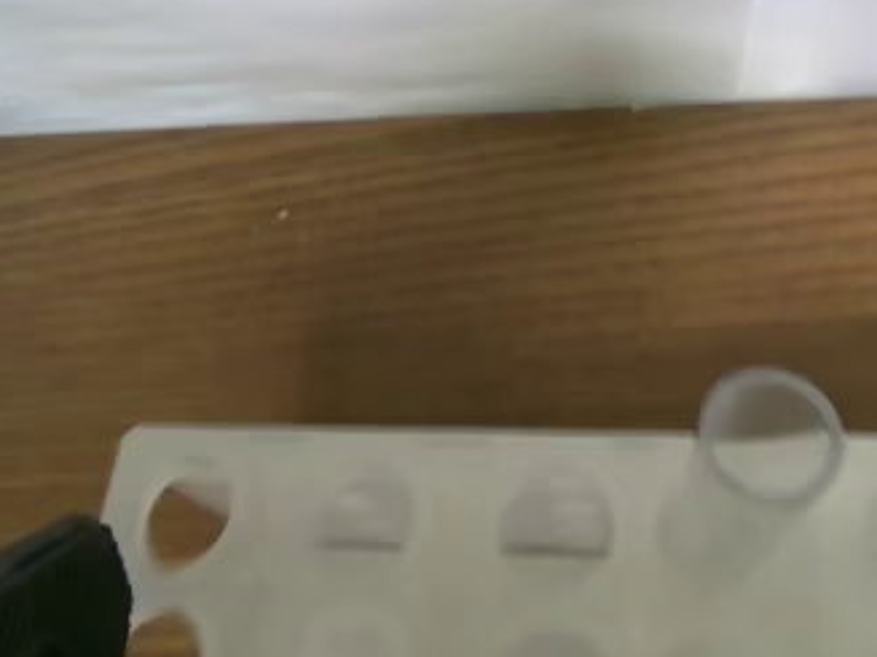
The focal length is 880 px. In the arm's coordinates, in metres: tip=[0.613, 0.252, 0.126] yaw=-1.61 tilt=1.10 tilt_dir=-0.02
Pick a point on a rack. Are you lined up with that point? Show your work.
Rack: pixel (494, 615)
Spot straight below the gripper: (581, 625)
Error right in the image ≈ -0.014 m
Error up in the image ≈ 0.000 m
Image right, in the arm's axes = (cos(yaw), sin(yaw)) = (cos(-1.61), sin(-1.61)) = (-0.039, -0.999)
Image up, in the arm's axes = (-sin(yaw), cos(yaw)) = (0.999, -0.039)
Move = error right * image right + error up * image up = -0.014 * (-0.039, -0.999) + 0.000 * (0.999, -0.039) = (0.001, 0.014) m
New position = tip + move = (0.613, 0.252) + (0.001, 0.014) = (0.614, 0.266) m
Distance to move = sqrt(0.001^2 + 0.014^2) = 0.014 m
Lined up (within 0.02 m)? 0.014 < 0.02, so yes
